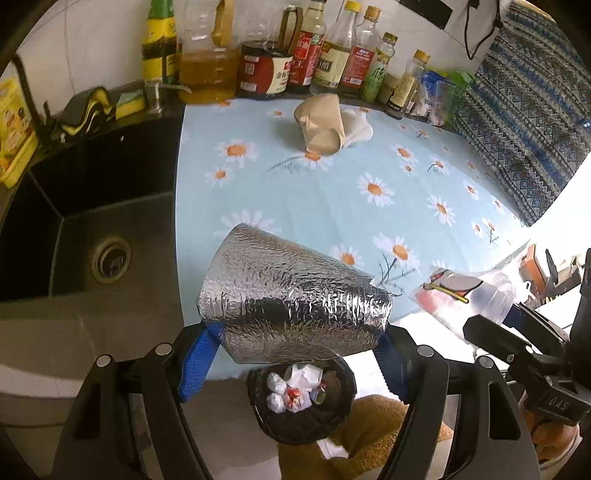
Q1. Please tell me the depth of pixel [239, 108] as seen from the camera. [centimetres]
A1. Close to 34.1 centimetres.

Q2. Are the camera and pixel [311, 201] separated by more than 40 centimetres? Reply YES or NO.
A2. NO

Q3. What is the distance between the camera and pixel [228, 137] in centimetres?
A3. About 29.3 centimetres.

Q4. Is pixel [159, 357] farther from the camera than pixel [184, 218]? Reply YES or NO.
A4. NO

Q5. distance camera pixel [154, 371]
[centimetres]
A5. The depth is 5.9 centimetres.

